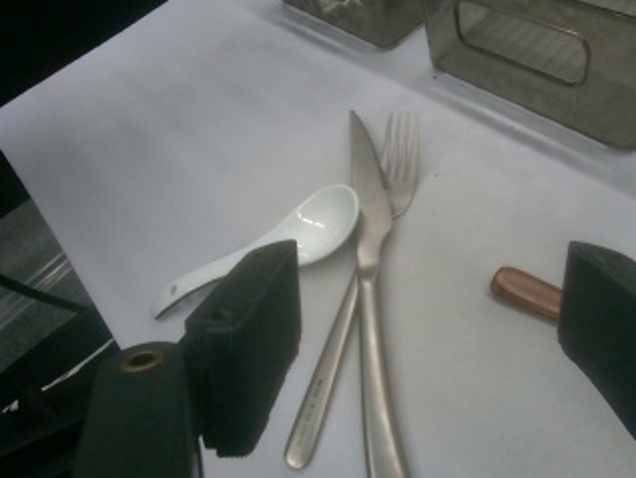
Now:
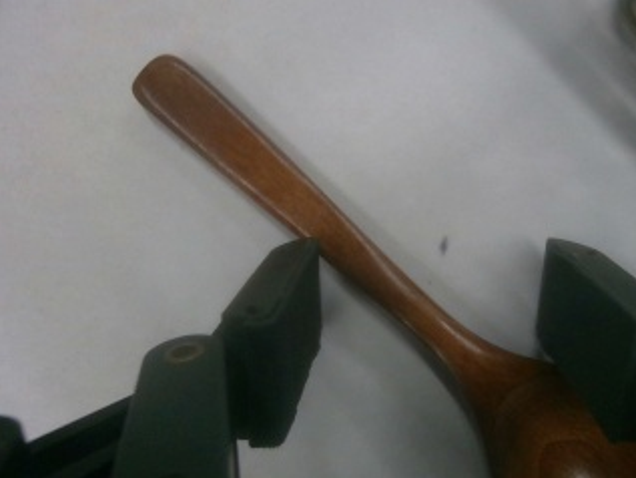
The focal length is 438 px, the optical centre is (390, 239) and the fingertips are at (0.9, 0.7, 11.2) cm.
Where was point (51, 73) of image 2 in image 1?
[434, 291]
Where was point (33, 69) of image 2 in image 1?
[424, 291]
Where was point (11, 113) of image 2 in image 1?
[417, 317]
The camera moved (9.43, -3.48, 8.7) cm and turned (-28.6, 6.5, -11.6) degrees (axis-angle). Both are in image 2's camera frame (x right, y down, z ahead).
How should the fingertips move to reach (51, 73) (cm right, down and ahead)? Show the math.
Match in image 1: (434, 291)
Lens distortion: small
Corrected for the turn = (434, 291) rotated by (28.6, -6.5, 11.6) degrees = (396, 69)
Disparity in x = 396 − 51 = 345 px
Pixels from centre = 396 − 390 = 6 px
Depth = (focal length × move right − pixels from centre × move ahead) / disparity = (438 × 9.43 − 6 × 8.7) / 345 = (4130.34 − 52.2) / 345 = 4078.14 / 345 = 11.8 cm
Right of the camera ≈ -9.3 cm
Down from the camera ≈ -4.5 cm
From the fingertips = (right, down, depth) − fingertips = (-9.3, -4.5, 11.8) − (0.9, 0.7, 11.2) = (-10.2, -5.2, 0.6) cm
Would the fingertips close on that exact spot? no
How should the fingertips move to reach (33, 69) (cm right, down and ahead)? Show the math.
Match in image 1: (424, 291)
Lens distortion: small
Corrected for the turn = (424, 291) rotated by (28.6, -6.5, 11.6) degrees = (386, 66)
Disparity in x = 386 − 33 = 353 px
Pixels from centre = 386 − 390 = -4 px
Depth = (focal length × move right − pixels from centre × move ahead) / disparity = (438 × 9.43 − (-4) × 8.7) / 353 = (4130.34 − (-34.8)) / 353 = 4165.14 / 353 = 11.8 cm
Right of the camera = (x − centre x) × depth / focal length = (33 − 390) × 11.8 / 438 = -9.6 cm
Down from the camera = (y − centre y) × depth / focal length = (69 − 239) × 11.8 / 438 = -4.6 cm
From the fingertips = (right, down, depth) − fingertips = (-9.6, -4.6, 11.8) − (0.9, 0.7, 11.2) = (-10.5, -5.3, 0.6) cm
Would the fingertips close on that exact spot? no
